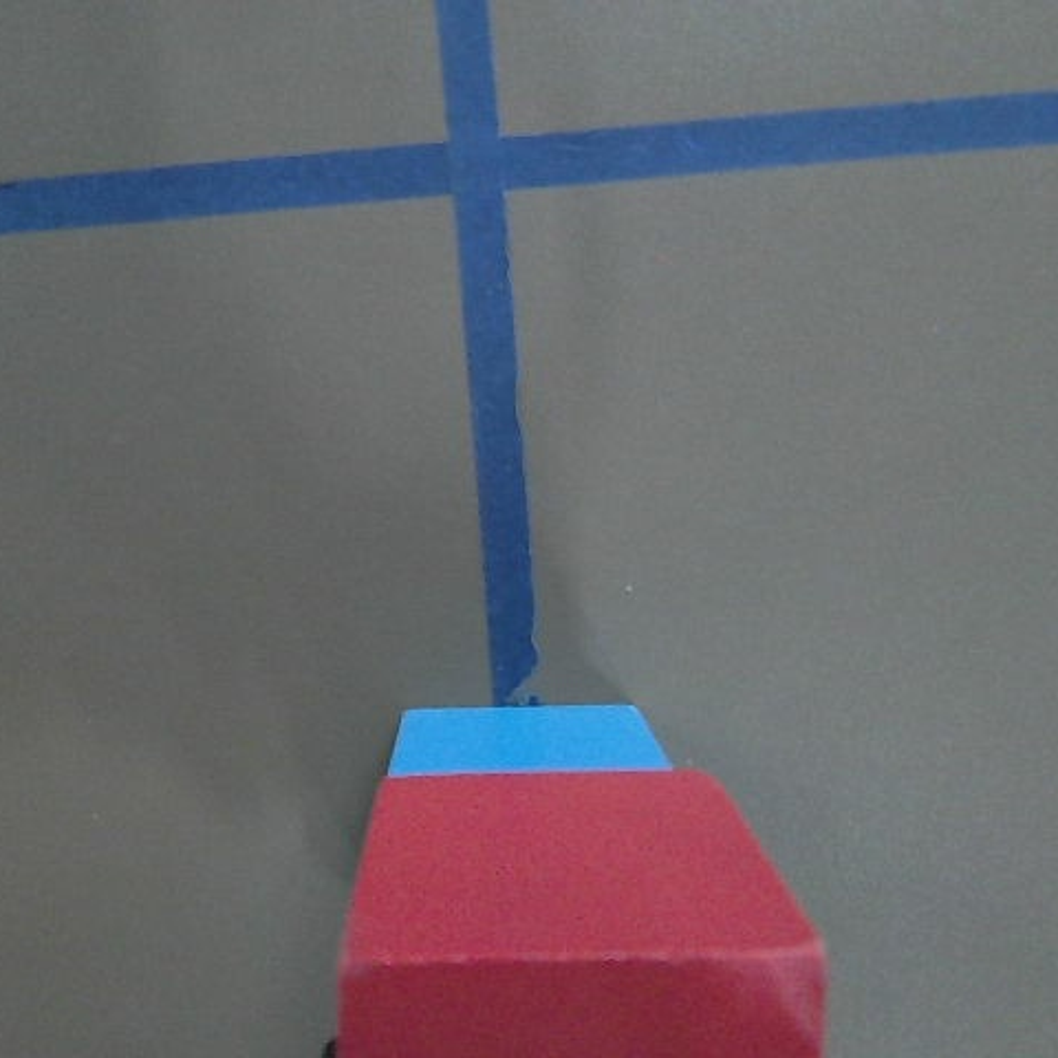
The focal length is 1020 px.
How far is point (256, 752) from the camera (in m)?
0.211
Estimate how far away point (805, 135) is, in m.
0.197
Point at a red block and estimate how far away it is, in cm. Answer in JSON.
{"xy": [576, 918], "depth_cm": 11.5}
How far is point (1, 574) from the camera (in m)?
0.207
